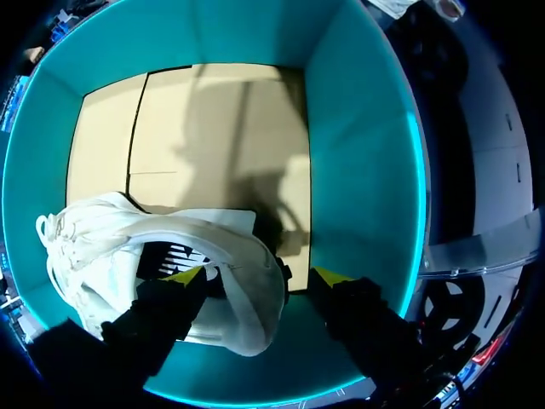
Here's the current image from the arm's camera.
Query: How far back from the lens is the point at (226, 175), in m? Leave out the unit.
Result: 0.181
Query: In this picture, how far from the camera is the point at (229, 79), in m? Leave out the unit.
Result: 0.178
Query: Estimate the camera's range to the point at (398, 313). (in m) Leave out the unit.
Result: 0.063
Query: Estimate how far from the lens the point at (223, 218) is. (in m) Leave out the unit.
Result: 0.168
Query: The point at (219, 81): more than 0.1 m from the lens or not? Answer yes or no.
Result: Yes.
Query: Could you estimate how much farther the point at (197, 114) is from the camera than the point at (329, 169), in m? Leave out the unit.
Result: 0.024
